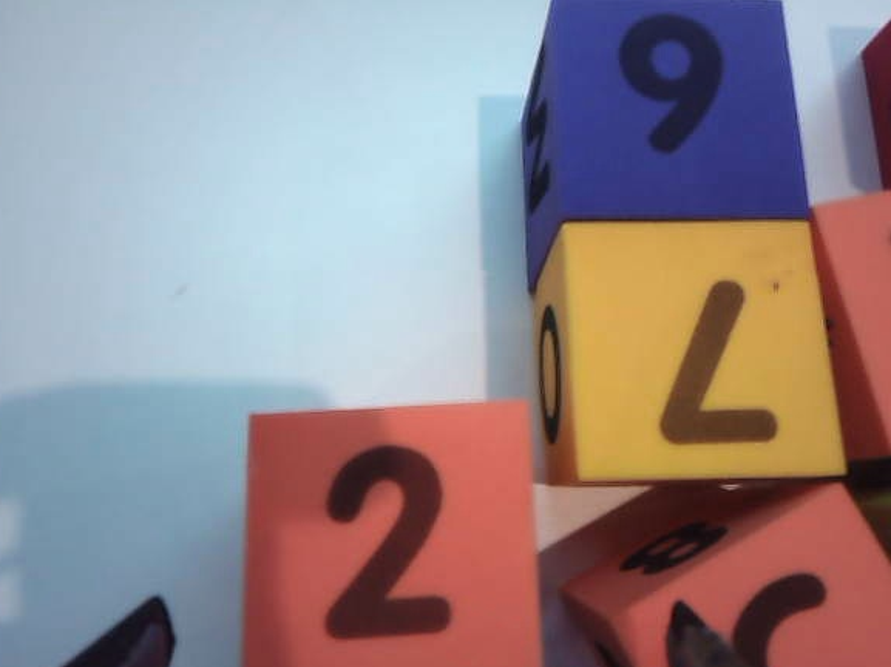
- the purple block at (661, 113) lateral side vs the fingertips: right
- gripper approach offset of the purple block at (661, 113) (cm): 8.4
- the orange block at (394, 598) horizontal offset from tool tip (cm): 0.6 left
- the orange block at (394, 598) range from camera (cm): 11.8
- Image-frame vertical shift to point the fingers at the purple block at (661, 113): up
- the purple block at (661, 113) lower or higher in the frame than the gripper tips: higher
